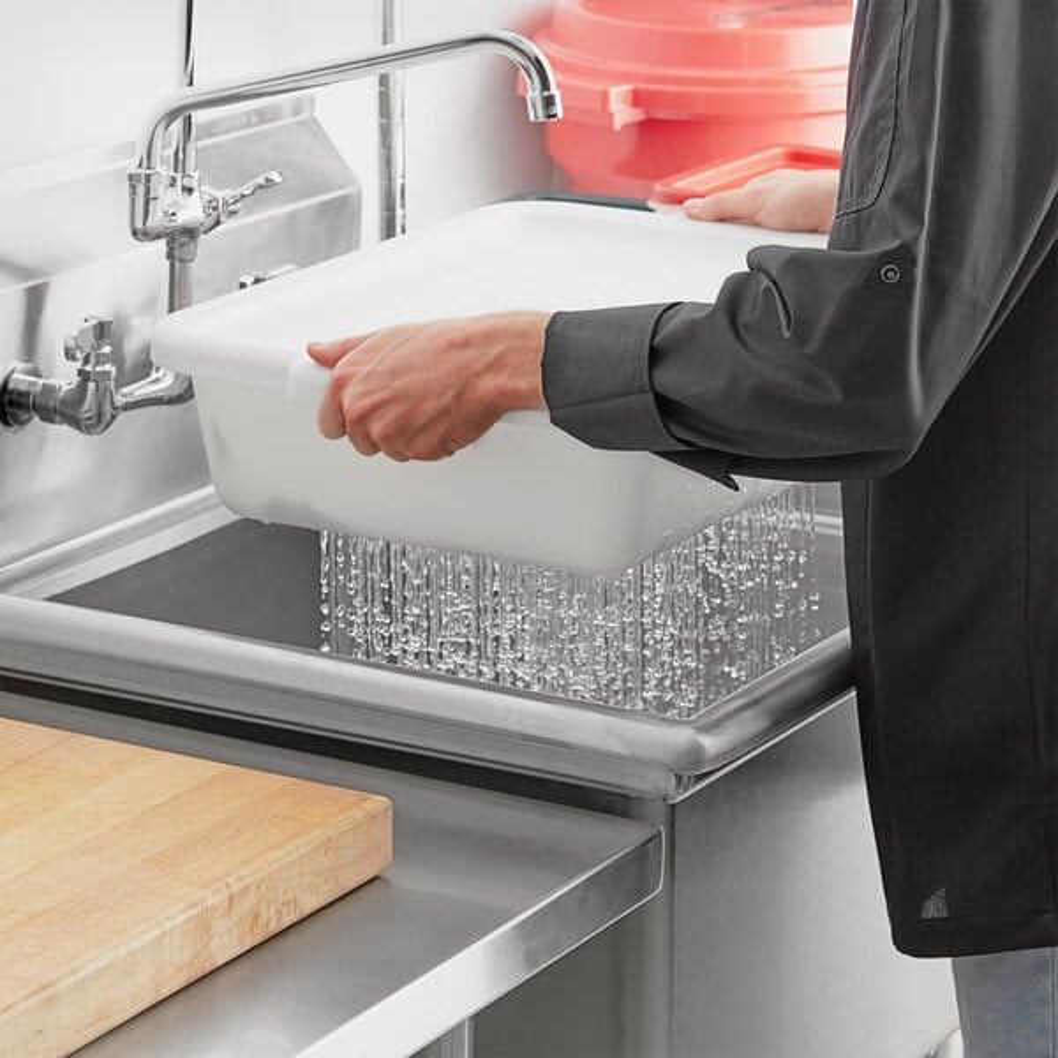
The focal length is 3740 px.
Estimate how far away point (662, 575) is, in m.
2.897
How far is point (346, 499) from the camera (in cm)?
266.2
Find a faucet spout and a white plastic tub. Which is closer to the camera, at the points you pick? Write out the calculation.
Faucet spout: at (207, 207), depth ≈ 297.1 cm
White plastic tub: at (519, 452), depth ≈ 257.9 cm
Depths: 257.9 < 297.1
Answer: white plastic tub
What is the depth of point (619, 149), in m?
3.591
